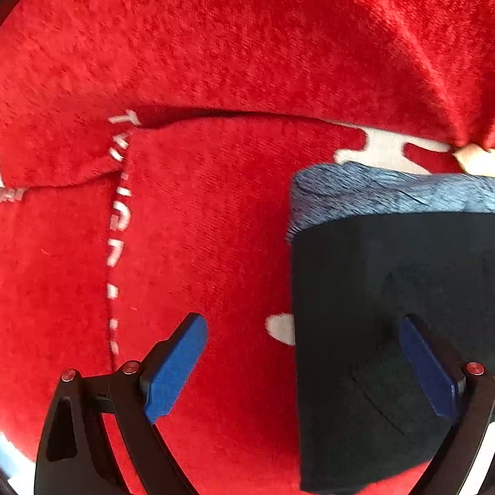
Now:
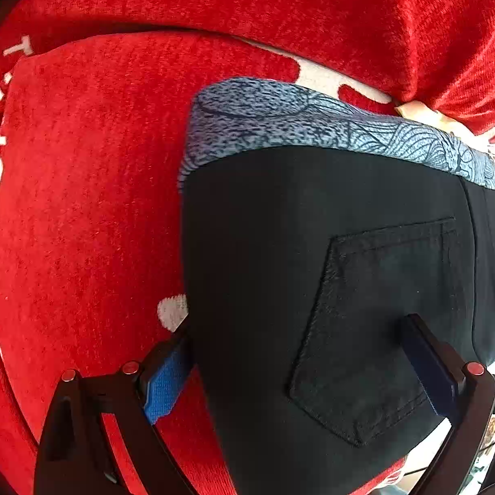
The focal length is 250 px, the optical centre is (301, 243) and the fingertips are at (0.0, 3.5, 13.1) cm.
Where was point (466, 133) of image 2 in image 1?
out of view
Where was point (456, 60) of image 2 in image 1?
[489, 106]
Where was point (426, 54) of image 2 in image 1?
[466, 105]
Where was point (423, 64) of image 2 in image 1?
[466, 114]
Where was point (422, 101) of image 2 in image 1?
[476, 143]
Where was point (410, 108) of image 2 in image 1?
[466, 153]
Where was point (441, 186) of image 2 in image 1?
[482, 226]
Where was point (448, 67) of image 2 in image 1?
[485, 113]
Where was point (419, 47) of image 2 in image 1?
[457, 102]
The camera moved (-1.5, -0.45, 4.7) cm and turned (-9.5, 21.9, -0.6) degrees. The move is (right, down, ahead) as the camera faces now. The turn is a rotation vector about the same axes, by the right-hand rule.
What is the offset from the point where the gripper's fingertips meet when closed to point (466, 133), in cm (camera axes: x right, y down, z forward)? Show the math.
Match in image 1: out of view, so can't triangulate
Depth by eye ≈ 22.1 cm
Right of the camera ≈ 19.0 cm
Down from the camera ≈ -12.6 cm
Offset = (right, down, depth) - fingertips = (19.0, -12.6, 22.1) - (0.0, 3.5, 13.1) = (19.0, -16.1, 9.0) cm
If I closed now, would that point be between the fingertips? no
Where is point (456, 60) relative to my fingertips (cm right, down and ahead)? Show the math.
Match in image 1: (489, 106)
Lens distortion: too large to triangulate
Depth by eye ≈ 12.0 cm
Right of the camera ≈ 11.5 cm
Down from the camera ≈ -13.6 cm
Offset = (right, down, depth) - fingertips = (11.5, -13.6, 12.0) - (0.0, 3.5, 13.1) = (11.5, -17.1, -1.1) cm
If I closed now, would that point be between the fingertips? no
